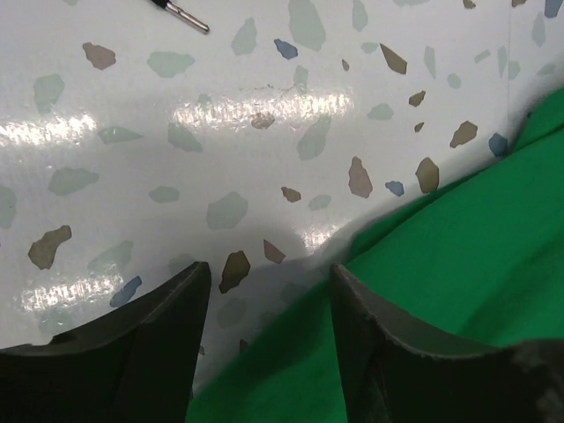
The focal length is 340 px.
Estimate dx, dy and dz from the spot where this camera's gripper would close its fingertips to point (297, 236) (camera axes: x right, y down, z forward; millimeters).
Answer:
(13, -14, 14)

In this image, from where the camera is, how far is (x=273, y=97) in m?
0.15

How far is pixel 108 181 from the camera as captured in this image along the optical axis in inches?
5.27

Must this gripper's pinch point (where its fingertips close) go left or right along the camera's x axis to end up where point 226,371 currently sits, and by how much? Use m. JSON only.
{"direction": "left", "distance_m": 0.020}

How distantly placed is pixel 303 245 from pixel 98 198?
90 millimetres

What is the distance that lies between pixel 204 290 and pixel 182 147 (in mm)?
58

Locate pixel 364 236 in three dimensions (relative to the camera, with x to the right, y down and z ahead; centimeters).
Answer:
(3.8, 1.1, 17.0)

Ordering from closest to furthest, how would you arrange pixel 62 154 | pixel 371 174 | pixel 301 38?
pixel 62 154
pixel 301 38
pixel 371 174

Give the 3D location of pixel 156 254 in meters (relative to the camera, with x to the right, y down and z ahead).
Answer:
(-0.055, 0.017, 0.144)

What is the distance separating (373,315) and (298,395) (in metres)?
0.09

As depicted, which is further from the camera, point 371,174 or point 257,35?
point 371,174

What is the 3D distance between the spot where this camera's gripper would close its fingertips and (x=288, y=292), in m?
0.02

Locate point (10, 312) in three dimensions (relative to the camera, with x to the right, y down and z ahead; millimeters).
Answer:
(-107, 38, 131)

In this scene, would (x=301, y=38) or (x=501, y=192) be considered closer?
(x=301, y=38)

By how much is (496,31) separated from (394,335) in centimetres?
18.1

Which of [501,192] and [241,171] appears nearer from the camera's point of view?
[241,171]

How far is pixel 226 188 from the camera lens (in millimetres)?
148

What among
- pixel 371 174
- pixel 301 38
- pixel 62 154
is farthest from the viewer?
pixel 371 174

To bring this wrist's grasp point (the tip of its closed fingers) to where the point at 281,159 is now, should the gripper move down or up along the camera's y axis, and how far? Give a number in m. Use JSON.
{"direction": "up", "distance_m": 0.049}

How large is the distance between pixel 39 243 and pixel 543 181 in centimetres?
23.8

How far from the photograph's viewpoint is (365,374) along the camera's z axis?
0.276 feet

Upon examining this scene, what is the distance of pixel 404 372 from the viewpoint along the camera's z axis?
0.06m

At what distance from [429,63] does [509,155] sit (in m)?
0.07

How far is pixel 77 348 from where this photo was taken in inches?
2.39

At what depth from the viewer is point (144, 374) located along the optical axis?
3.07 inches

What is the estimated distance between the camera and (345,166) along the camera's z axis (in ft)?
0.54

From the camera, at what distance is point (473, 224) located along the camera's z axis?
0.17m
